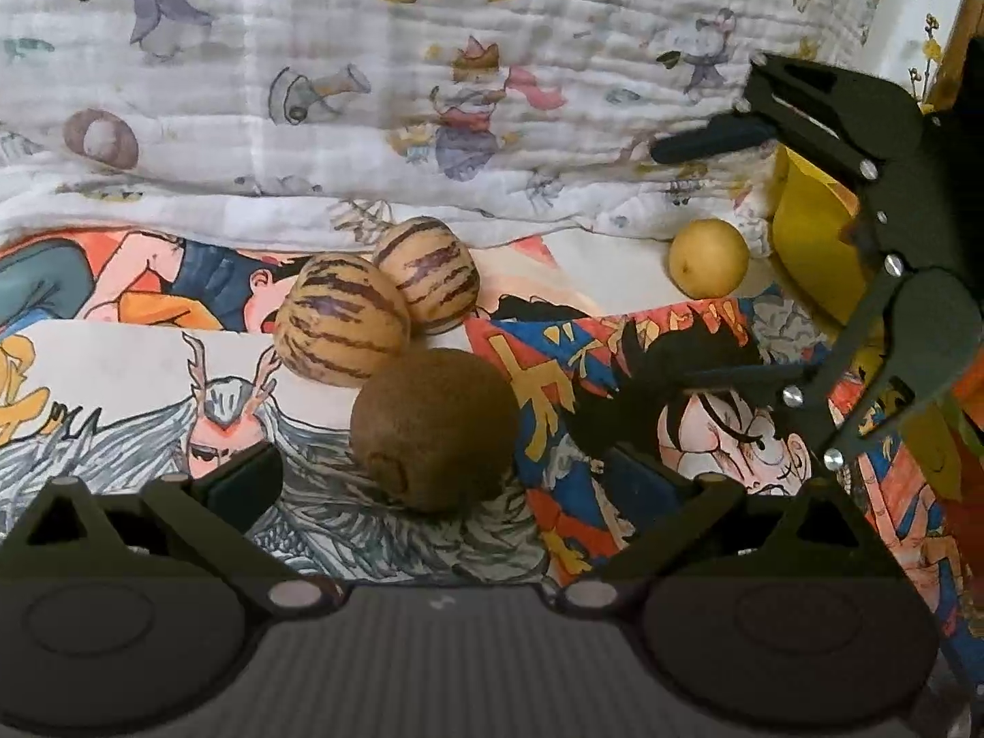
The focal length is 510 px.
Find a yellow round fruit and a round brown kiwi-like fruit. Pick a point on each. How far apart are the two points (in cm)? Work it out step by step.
Yellow round fruit: pixel (709, 253), depth: about 29.0 cm
Round brown kiwi-like fruit: pixel (433, 431), depth: about 15.5 cm
Gap across the image: about 19.1 cm
Depth gap = 29.0 - 15.5 = 13.5 cm
Total distance = sqrt(gap across the image^2 + depth gap^2) = sqrt(19.1^2 + 13.5^2) = 23.4 cm
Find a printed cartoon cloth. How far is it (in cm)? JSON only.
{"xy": [403, 28], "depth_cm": 19.5}
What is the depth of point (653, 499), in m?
0.10
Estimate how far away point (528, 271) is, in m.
0.29
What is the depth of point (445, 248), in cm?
21.3
